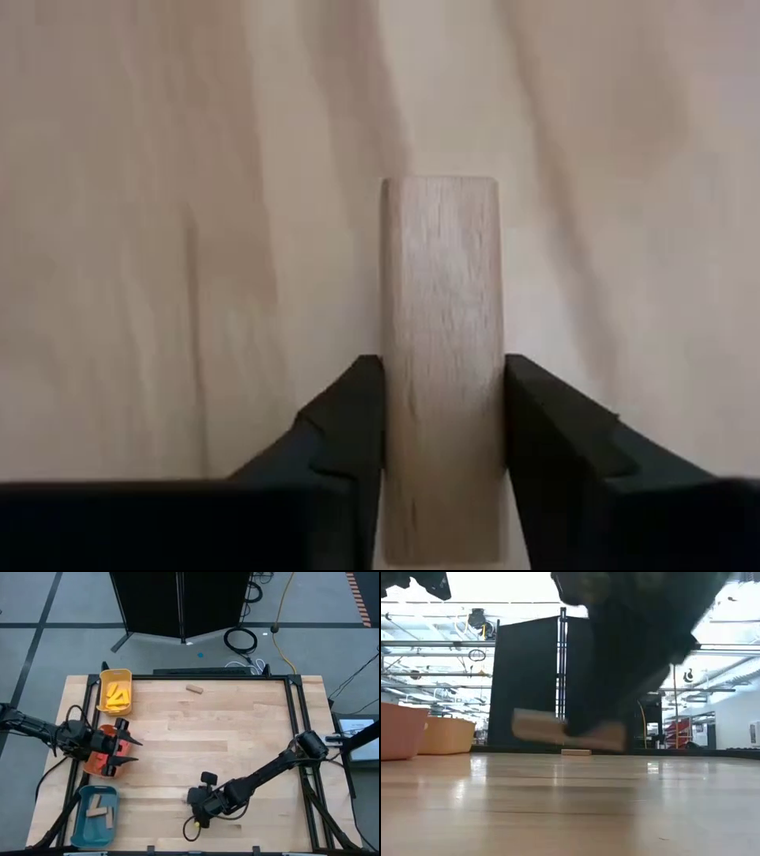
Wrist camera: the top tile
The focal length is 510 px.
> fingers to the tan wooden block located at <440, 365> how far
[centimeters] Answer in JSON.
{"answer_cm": 1.5}
